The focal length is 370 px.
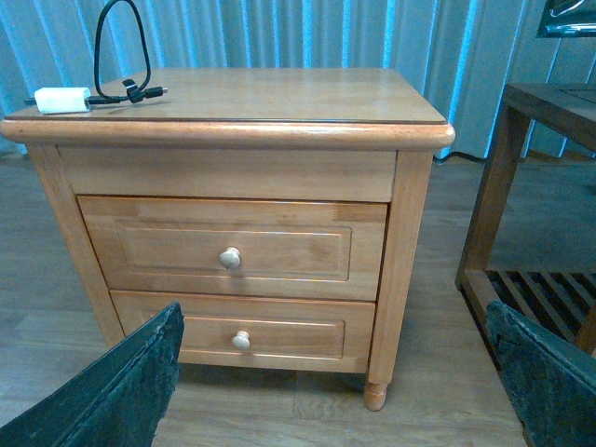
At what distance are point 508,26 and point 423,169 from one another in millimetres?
1245

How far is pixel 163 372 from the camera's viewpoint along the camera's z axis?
8.6 cm

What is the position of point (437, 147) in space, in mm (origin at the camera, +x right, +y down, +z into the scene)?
(137, -79, 365)

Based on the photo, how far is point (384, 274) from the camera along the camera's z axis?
46.6 centimetres

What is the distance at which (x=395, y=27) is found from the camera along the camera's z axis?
52.14 inches

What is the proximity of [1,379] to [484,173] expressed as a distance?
1.039 m

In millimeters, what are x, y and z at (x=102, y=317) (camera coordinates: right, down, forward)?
(-293, 133, 551)

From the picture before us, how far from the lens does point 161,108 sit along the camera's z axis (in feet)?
1.372

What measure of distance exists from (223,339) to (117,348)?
1.665 ft

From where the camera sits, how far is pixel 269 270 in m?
0.480

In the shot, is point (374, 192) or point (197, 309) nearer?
point (374, 192)

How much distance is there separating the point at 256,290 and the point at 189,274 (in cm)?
9.2

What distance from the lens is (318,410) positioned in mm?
640

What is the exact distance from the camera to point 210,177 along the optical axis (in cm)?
41.3

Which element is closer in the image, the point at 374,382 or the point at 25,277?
the point at 374,382

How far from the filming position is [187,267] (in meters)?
0.489

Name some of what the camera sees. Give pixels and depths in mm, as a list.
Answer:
- dark wooden slatted table (496, 186): 750 mm

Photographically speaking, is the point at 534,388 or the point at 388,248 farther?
the point at 388,248
